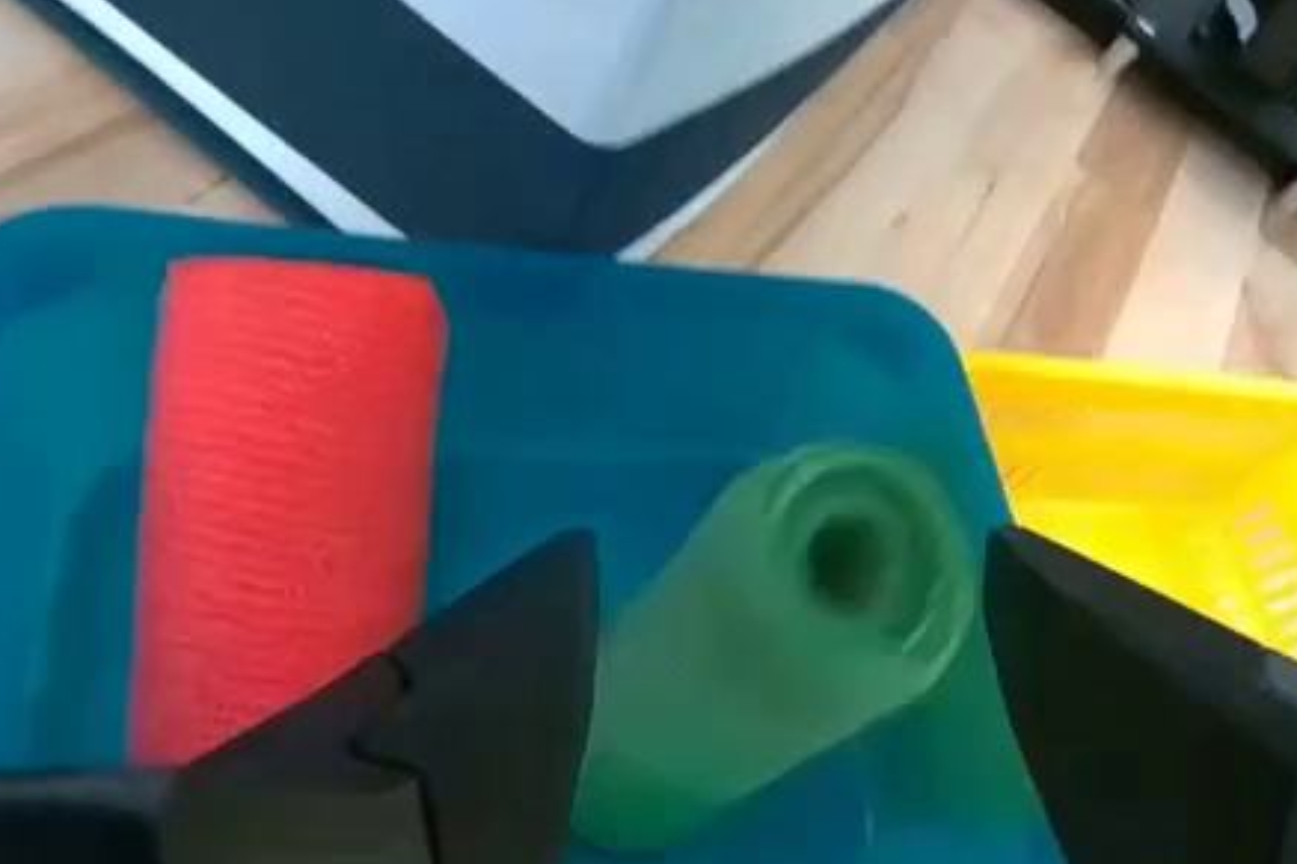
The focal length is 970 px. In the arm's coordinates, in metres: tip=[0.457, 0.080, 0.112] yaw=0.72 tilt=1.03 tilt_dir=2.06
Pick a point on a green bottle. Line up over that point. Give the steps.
Green bottle: pixel (799, 604)
Where the gripper would land: (747, 621)
Gap right in the image ≈ 0.006 m
Gap up in the image ≈ 0.002 m
Image right, in the arm's axes = (cos(yaw), sin(yaw)) = (cos(0.72), sin(0.72)) = (0.752, 0.659)
Image up, in the arm's axes = (-sin(yaw), cos(yaw)) = (-0.659, 0.752)
Move = gap right × image right + gap up × image up = 0.006 × (0.752, 0.659) + 0.002 × (-0.659, 0.752) = (0.003, 0.005) m
New position = tip + move = (0.457, 0.080) + (0.003, 0.005) = (0.460, 0.085) m
Distance to move = √(0.003² + 0.005²) = 0.006 m
Lined up to begin with (within 0.02 m)? 0.006 < 0.02, so yes
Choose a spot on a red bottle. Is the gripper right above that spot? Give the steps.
Red bottle: pixel (286, 503)
Where the gripper would land: (747, 621)
Gap right in the image ≈ -0.062 m
Gap up in the image ≈ 0.024 m
Image right, in the arm's axes = (cos(yaw), sin(yaw)) = (cos(0.72), sin(0.72)) = (0.752, 0.659)
Image up, in the arm's axes = (-sin(yaw), cos(yaw)) = (-0.659, 0.752)
Move = gap right × image right + gap up × image up = -0.062 × (0.752, 0.659) + 0.024 × (-0.659, 0.752) = (-0.062, -0.023) m
New position = tip + move = (0.457, 0.080) + (-0.062, -0.023) = (0.395, 0.057) m
Distance to move = √((-0.062)² + (-0.023)²) = 0.066 m
Lined up (within 0.02 m)? 0.066 ≥ 0.02, so no
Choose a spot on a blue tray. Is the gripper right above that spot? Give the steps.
Blue tray: pixel (31, 357)
Where the gripper would land: (747, 621)
Gap right in the image ≈ -0.110 m
Gap up in the image ≈ 0.052 m
Image right, in the arm's axes = (cos(yaw), sin(yaw)) = (cos(0.72), sin(0.72)) = (0.752, 0.659)
Image up, in the arm's axes = (-sin(yaw), cos(yaw)) = (-0.659, 0.752)
Move = gap right × image right + gap up × image up = -0.110 × (0.752, 0.659) + 0.052 × (-0.659, 0.752) = (-0.117, -0.033) m
New position = tip + move = (0.457, 0.080) + (-0.117, -0.033) = (0.340, 0.047) m
Distance to move = √((-0.117)² + (-0.033)²) = 0.122 m
Lined up (within 0.02 m)? 0.122 ≥ 0.02, so no
